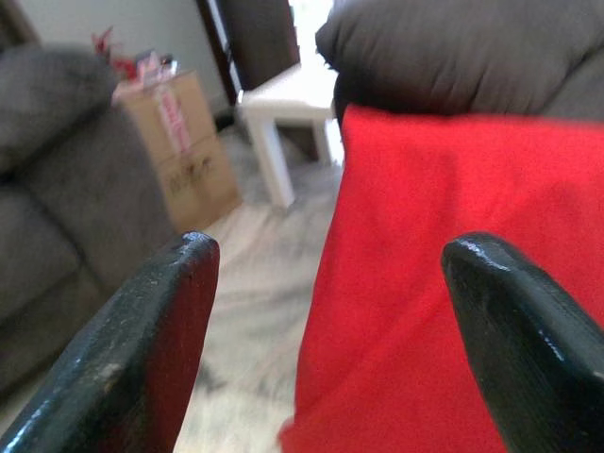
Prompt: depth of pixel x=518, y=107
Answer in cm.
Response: 38.5 cm

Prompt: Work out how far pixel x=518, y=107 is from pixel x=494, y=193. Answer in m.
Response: 0.132 m

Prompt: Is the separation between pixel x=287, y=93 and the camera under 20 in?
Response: no

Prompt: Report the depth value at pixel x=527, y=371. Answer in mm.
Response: 65 mm

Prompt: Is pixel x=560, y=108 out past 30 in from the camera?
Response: no

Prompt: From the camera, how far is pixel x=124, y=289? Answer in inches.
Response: 2.7 in

